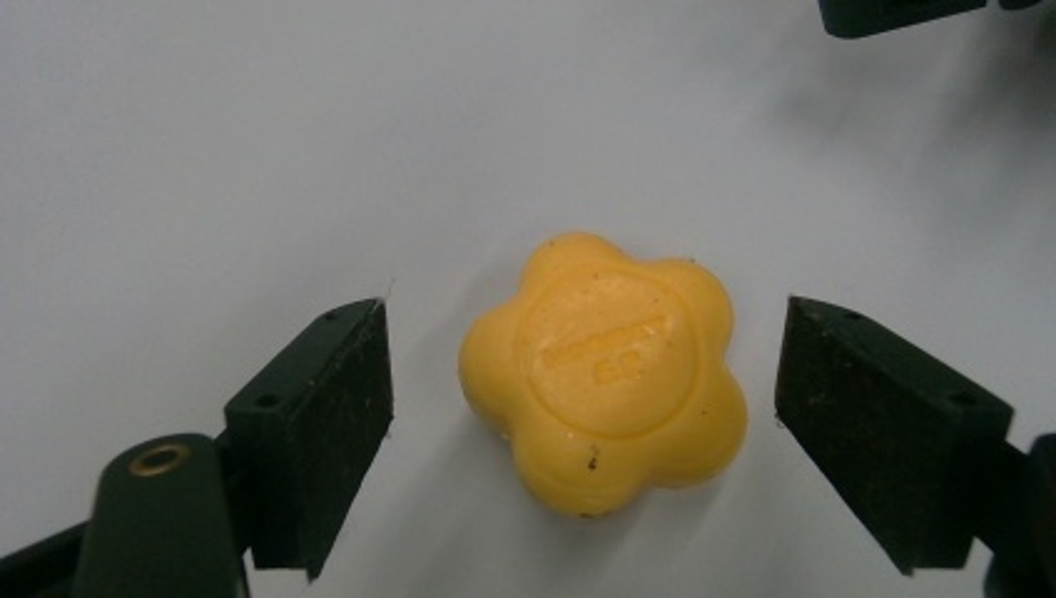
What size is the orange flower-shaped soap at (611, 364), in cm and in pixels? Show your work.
True span ≈ 5.9 cm
Opposite edges: (476, 411), (731, 324)
Span in the image = √((731 − 476)² + (411 − 324)²) = 269 px
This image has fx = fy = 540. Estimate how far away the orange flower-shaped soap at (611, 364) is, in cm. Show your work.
Distance from the camera = focal length × true span / span in the image = 540 × 5.9 / 269 = 11.8 cm
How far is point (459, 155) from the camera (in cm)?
17.8
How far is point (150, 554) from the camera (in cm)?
5.0
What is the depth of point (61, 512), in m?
0.14
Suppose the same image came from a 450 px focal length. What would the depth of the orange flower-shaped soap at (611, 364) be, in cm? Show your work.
Distance from the camera = focal length × true span / span in the image = 450 × 5.9 / 269 = 9.9 cm
